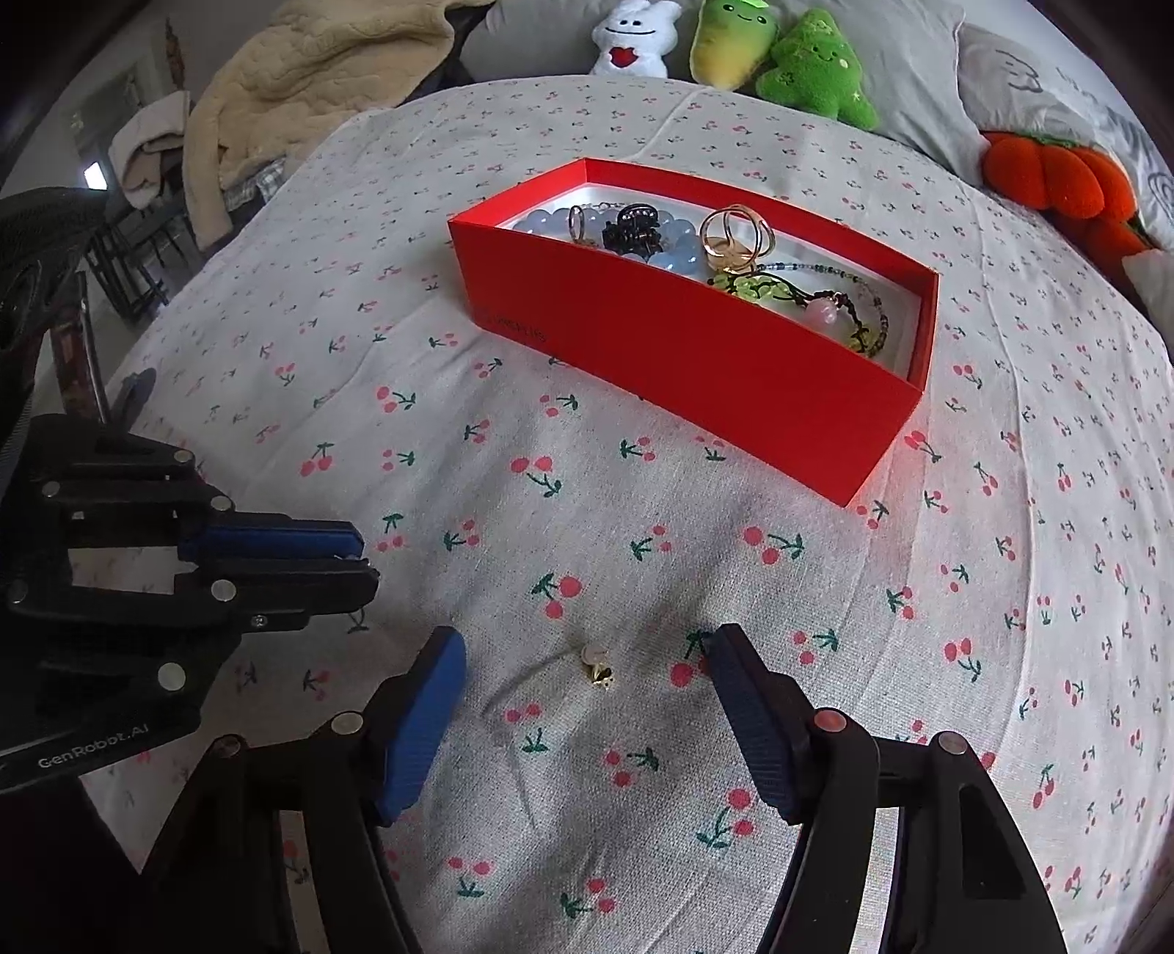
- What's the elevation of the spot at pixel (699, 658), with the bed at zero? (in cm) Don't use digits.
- Zero centimetres.
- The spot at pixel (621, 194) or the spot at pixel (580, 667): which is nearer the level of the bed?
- The spot at pixel (580, 667).
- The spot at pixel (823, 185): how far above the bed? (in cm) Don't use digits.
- Two centimetres.
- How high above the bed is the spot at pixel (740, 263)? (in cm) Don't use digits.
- Four centimetres.
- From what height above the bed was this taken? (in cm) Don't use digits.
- Twelve centimetres.
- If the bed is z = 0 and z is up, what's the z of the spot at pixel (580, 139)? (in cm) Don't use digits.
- Two centimetres.
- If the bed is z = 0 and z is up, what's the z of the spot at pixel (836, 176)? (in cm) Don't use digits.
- Two centimetres.
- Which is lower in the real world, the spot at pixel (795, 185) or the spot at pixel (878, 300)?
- The spot at pixel (795, 185).
